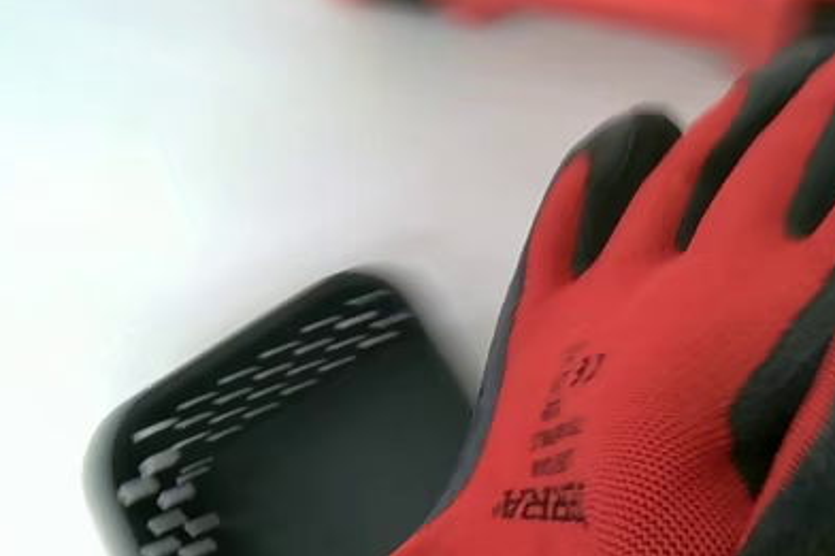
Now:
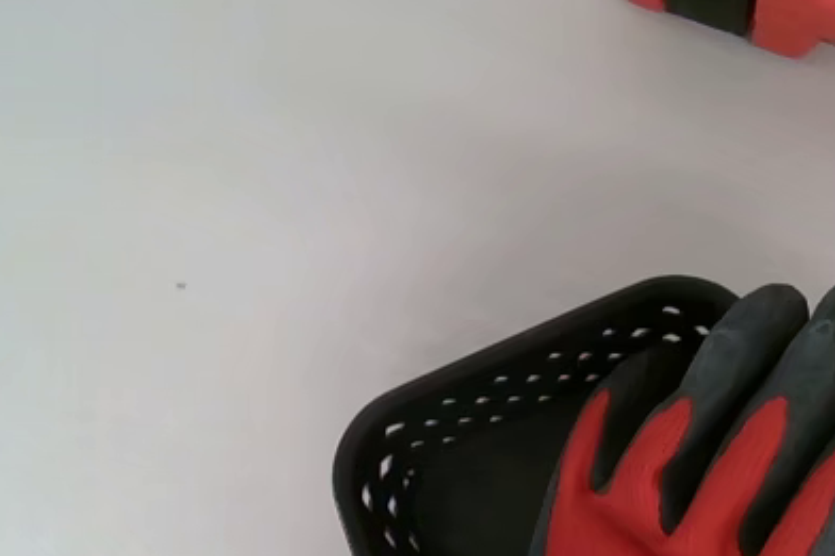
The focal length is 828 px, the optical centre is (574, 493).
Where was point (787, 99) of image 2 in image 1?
[476, 75]
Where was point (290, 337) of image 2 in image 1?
[86, 369]
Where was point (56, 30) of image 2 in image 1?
out of view
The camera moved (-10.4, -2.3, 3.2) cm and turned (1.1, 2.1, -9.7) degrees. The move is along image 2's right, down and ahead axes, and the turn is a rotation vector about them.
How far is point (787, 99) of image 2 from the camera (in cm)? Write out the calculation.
In image 1: (476, 75)
Lens distortion: small
Without the rotation = (476, 75) rotated by (-1.1, -2.1, 9.7) degrees = (517, 80)
Disparity in x = 517 − 787 = -270 px
Pixels from centre = 517 − 574 = -57 px
Depth = (focal length × move right − pixels from centre × move ahead) / disparity = (828 × (-10.4) − (-57) × 3.2) / (-270) = (-8611.2 − (-182.4)) / (-270) = -8428.8 / (-270) = 31.2 cm
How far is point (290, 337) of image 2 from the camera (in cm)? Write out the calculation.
In image 1: (86, 369)
Lens distortion: small
Without the rotation = (86, 369) rotated by (-1.1, -2.1, 9.7) degrees = (74, 298)
Disparity in x = 74 − 290 = -216 px
Pixels from centre = 74 − 574 = -500 px
Depth = (focal length × move right − pixels from centre × move ahead) / disparity = (828 × (-10.4) − (-500) × 3.2) / (-216) = (-8611.2 − (-1600)) / (-216) = -7011.2 / (-216) = 32.5 cm
